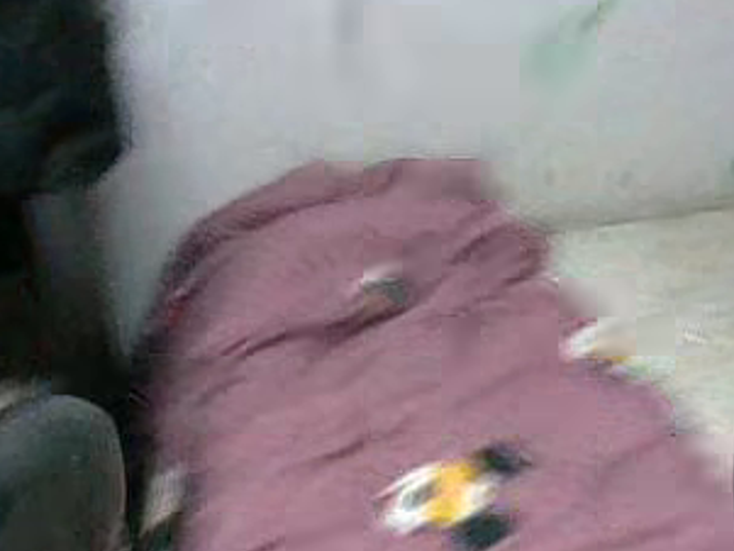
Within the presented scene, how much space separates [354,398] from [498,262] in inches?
13.96

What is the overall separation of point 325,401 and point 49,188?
33.4cm

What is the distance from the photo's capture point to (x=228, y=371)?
3.332 feet

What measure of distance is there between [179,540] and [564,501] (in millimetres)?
331

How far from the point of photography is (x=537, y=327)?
1063 mm

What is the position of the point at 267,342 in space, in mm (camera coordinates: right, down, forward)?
(-106, 72, 1051)

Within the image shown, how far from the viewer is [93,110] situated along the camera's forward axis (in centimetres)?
101.4

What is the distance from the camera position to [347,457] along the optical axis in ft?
2.806

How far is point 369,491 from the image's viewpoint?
80.6cm

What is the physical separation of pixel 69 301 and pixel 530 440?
50.8 cm

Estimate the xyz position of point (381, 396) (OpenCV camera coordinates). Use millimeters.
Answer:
(13, 116, 945)

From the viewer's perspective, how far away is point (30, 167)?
95.3 cm

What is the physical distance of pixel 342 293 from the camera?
3.694 feet

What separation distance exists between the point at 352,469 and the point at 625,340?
393 mm

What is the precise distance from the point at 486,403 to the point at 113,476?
83.2 centimetres

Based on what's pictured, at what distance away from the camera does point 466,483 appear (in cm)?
79.8

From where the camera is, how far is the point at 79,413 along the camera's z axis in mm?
96

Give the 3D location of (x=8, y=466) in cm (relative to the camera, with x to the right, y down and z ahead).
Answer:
(-2.8, 1.5, 7.7)
